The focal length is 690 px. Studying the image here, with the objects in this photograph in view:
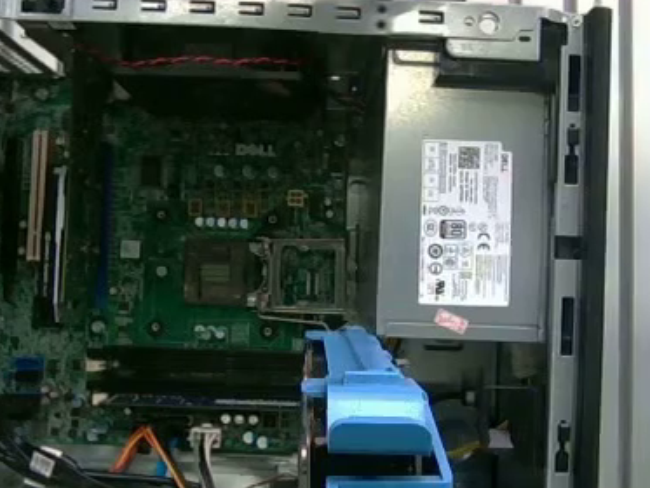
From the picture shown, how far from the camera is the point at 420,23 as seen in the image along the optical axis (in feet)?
1.036

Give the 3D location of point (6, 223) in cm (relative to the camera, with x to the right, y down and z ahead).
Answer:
(-21.2, -1.3, 45.6)

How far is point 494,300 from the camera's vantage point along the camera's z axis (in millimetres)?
325

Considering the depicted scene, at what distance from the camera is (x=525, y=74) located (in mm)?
322

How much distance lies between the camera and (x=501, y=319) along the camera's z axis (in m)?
0.324

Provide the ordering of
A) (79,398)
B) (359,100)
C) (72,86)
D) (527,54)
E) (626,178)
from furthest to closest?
(626,178)
(79,398)
(359,100)
(72,86)
(527,54)

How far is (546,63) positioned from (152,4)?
18.2cm

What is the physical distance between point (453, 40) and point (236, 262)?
0.214 m

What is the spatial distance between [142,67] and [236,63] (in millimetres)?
45

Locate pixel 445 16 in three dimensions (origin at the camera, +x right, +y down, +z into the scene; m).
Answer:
(0.055, -0.104, 0.316)

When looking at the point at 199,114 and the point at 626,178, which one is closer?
the point at 199,114

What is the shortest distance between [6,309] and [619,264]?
1.390 feet

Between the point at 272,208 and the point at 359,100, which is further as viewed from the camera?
the point at 272,208

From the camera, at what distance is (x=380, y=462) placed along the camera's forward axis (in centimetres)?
11.8

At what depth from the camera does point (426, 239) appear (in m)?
0.325

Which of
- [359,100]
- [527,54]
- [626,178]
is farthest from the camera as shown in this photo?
[626,178]

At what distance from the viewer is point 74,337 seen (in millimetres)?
458

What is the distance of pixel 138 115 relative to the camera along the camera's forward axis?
465 millimetres

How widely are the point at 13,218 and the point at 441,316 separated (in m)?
0.297

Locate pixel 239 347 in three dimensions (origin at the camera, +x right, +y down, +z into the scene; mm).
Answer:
(-57, 69, 460)

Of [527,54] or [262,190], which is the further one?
[262,190]

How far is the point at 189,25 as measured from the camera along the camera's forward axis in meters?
0.311

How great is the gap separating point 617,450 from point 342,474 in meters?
0.433
